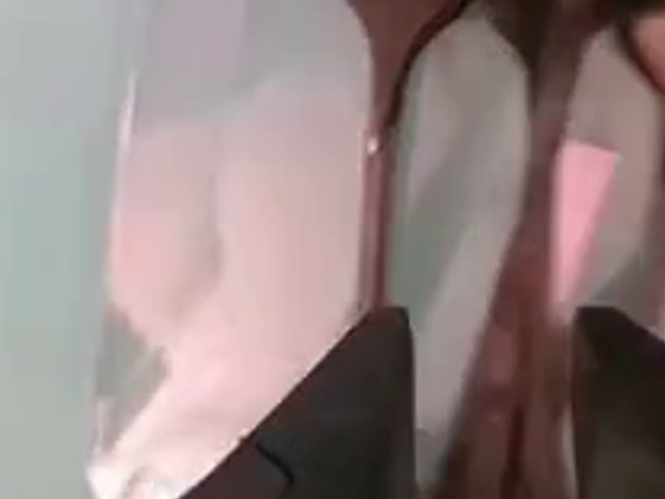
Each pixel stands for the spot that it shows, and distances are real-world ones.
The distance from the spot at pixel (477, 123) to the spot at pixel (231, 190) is 55 mm.
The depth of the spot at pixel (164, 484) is 256 mm.
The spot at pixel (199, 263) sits 224 mm from the camera.
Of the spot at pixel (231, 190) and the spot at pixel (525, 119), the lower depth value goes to the spot at pixel (525, 119).
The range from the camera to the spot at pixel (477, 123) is 186 mm.
